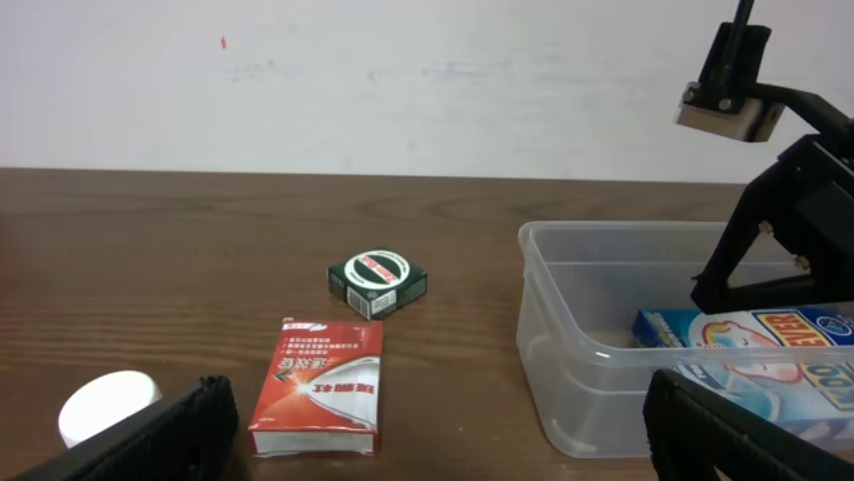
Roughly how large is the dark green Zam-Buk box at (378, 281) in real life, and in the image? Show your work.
True size ≈ 6.9 cm
Edges: (341, 300), (413, 264)
Size in the image = √((413 - 341)² + (300 - 264)²) = 80 px
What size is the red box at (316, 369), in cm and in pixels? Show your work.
True size ≈ 8.5 cm
Edges: (313, 450), (318, 322)
Size in the image = √((318 - 313)² + (450 - 322)²) = 128 px
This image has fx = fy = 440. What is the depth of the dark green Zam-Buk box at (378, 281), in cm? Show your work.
Distance from the camera = focal length · true size / size in the image = 440 · 6.9 / 80 = 38.0 cm
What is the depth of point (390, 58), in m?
0.540
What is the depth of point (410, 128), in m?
0.586
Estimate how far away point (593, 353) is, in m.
0.216
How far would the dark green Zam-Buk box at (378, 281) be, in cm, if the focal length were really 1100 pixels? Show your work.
Distance from the camera = focal length · true size / size in the image = 1100 · 6.9 / 80 = 94.9 cm
